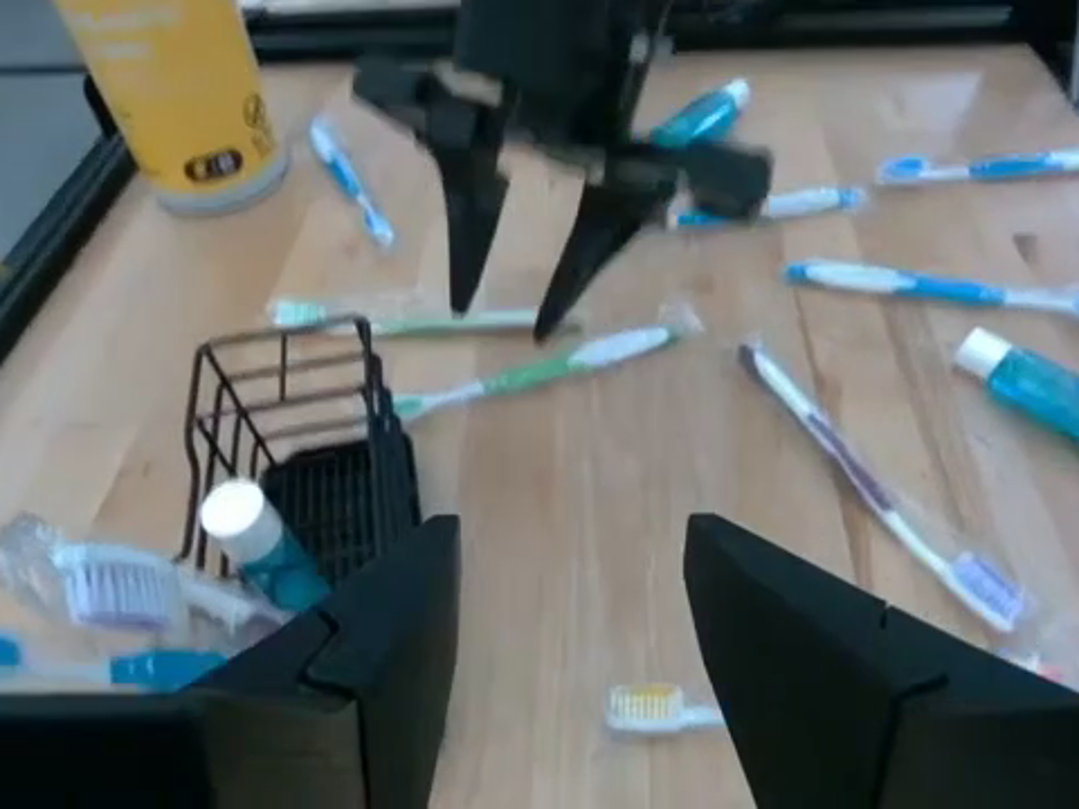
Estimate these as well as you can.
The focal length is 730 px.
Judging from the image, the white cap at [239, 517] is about 2.8cm long.
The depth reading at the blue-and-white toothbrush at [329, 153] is 55.4cm.
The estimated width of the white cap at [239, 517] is 2.0cm.
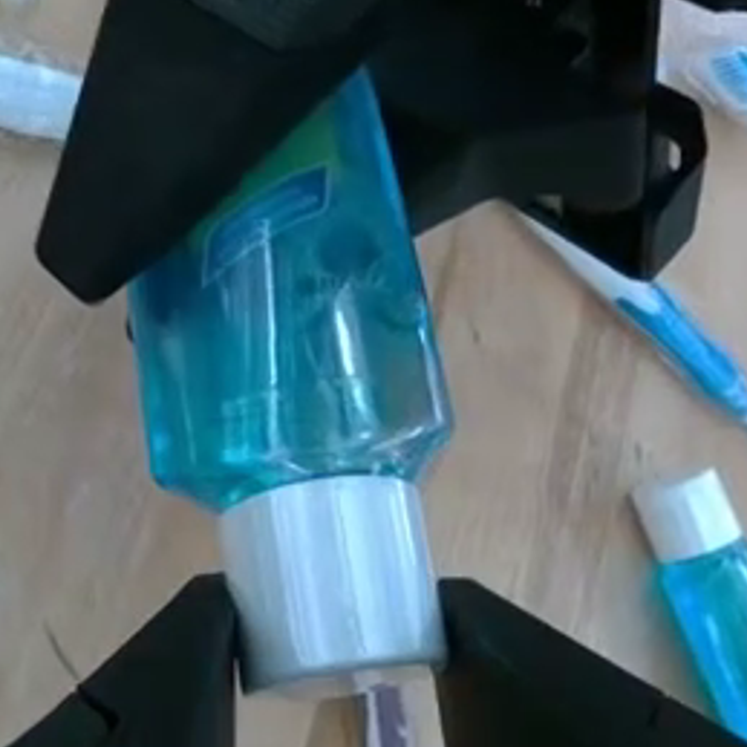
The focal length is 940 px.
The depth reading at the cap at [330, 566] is 9.5cm.
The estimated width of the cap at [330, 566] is 2.0cm.
